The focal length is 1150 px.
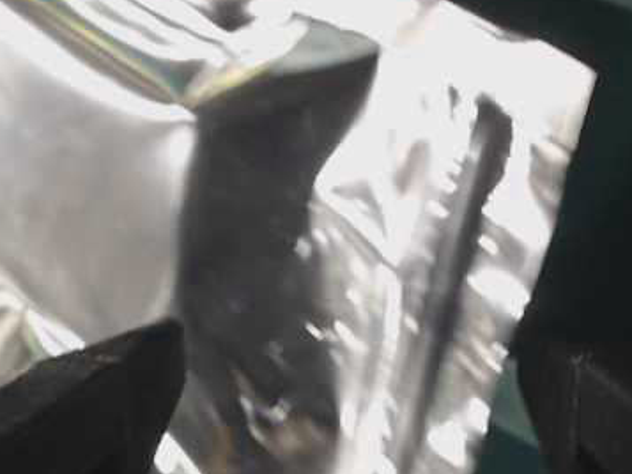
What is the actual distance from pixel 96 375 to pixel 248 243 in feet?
0.201

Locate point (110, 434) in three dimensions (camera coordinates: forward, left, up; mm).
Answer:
(145, 26, -25)

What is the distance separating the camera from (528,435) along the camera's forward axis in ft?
0.566

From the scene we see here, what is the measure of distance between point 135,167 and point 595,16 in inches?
3.45

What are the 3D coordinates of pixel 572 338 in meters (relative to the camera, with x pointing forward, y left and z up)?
(0.152, -0.034, -0.014)

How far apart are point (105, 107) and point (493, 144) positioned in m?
0.082

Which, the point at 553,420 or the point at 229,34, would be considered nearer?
the point at 553,420

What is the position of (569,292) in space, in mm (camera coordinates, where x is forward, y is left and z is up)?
(164, -36, -8)

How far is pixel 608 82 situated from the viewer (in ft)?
0.506

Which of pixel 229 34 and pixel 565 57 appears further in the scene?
pixel 229 34

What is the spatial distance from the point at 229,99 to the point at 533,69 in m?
0.056

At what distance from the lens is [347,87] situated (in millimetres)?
173

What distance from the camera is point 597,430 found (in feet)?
0.459

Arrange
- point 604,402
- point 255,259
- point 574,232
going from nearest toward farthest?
point 604,402, point 574,232, point 255,259

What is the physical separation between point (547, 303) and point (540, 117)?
3.0 cm

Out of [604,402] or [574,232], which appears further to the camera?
[574,232]

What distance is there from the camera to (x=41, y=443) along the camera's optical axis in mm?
124

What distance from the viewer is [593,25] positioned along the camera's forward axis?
155 millimetres

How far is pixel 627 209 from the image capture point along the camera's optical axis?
0.155 meters

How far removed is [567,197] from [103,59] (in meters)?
0.090

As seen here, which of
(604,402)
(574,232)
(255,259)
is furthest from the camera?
(255,259)

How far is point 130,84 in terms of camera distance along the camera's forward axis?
20.3cm

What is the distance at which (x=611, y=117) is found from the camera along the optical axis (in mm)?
155
